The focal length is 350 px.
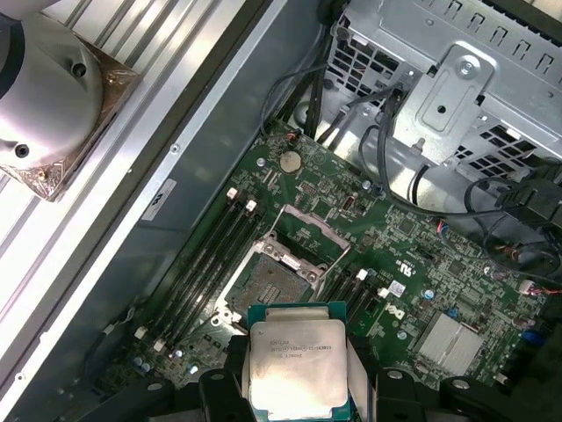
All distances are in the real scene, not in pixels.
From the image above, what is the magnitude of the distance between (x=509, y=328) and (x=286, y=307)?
25.7 cm

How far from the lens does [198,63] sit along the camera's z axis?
1.182ft

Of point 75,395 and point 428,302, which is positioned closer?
point 75,395

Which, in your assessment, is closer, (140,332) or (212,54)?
(212,54)

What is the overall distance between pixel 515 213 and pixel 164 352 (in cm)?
31.5

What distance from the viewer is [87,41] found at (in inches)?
14.30

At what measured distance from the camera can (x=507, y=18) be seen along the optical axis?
9.81 inches

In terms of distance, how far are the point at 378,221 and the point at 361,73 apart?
0.431ft

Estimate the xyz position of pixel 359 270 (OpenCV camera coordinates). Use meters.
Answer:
(0.071, 0.049, 0.308)

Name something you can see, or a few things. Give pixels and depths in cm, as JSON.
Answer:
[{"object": "motherboard", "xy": [413, 265], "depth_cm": 31.9}]

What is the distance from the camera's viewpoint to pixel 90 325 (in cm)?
24.2

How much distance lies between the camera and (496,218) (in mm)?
316

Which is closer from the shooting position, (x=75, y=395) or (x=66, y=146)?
(x=75, y=395)

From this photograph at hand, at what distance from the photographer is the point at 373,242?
321 millimetres

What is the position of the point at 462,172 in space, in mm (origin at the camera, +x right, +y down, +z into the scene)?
(181, -42, 342)

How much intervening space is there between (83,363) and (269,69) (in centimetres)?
26.2

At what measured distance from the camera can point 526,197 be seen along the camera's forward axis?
0.248 meters

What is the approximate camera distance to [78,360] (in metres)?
0.254
